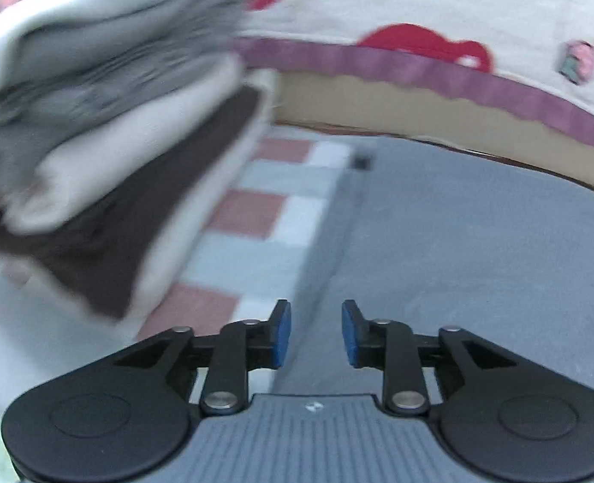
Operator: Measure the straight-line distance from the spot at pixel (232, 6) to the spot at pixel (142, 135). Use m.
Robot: 0.158 m
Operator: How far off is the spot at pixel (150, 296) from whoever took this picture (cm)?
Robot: 21.3 cm
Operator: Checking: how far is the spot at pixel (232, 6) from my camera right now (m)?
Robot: 0.232 m
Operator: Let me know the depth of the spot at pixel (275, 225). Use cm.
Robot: 30.1 cm
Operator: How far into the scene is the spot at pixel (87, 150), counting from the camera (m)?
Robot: 0.147 m
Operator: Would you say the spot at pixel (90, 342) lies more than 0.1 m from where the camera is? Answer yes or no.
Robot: Yes
